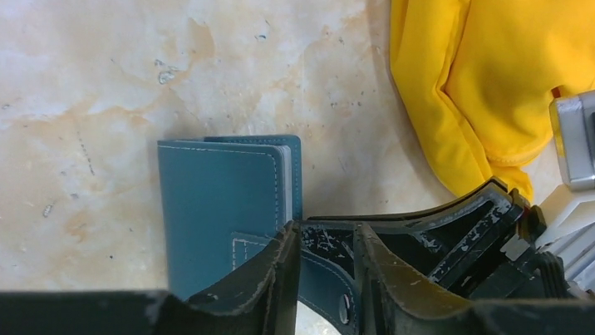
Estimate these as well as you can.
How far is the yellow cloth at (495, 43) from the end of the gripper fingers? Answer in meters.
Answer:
0.162
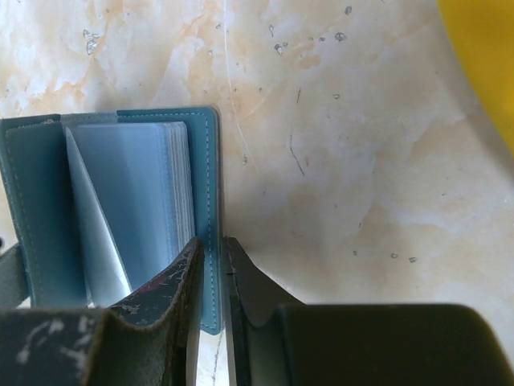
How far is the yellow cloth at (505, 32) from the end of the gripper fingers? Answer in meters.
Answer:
0.114
